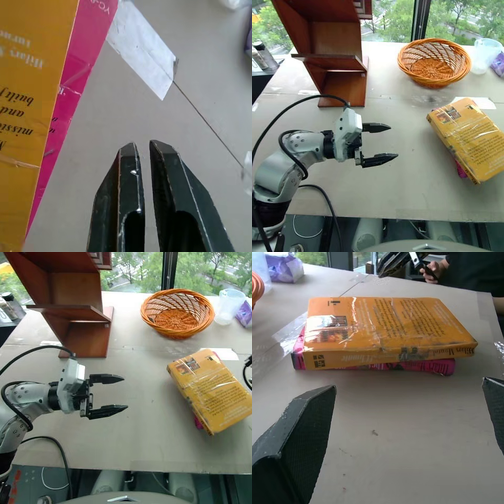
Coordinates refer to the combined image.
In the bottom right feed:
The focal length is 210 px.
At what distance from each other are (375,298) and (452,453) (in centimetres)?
26.6

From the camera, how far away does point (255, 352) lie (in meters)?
0.292

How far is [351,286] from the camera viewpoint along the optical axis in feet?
1.797

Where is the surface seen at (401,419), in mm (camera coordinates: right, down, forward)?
(24, 42, 209)

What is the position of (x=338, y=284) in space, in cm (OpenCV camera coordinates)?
(-10.4, -24.7, 55.5)

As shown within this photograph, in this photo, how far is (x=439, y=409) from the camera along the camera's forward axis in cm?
21.9

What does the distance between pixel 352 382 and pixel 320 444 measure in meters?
0.170

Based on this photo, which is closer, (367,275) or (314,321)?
(314,321)

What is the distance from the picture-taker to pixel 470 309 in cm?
46.0

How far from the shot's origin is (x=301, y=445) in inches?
2.62

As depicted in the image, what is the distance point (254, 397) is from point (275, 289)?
0.360m

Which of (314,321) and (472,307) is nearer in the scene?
(314,321)

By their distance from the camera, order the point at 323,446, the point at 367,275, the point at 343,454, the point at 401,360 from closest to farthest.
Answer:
the point at 323,446 < the point at 343,454 < the point at 401,360 < the point at 367,275

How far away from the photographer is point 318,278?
1.913ft

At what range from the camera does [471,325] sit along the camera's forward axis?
390 millimetres

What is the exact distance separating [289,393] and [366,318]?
0.138 metres

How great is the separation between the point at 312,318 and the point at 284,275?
0.325 meters

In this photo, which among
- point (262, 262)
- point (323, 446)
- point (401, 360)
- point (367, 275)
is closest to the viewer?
point (323, 446)

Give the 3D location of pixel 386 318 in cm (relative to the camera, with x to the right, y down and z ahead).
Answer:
(1.2, -8.4, 29.4)

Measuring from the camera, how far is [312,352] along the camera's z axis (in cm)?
22.8

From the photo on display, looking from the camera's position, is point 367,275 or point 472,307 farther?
point 367,275

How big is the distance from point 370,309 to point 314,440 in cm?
26.7

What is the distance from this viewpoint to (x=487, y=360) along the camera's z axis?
29.2 cm
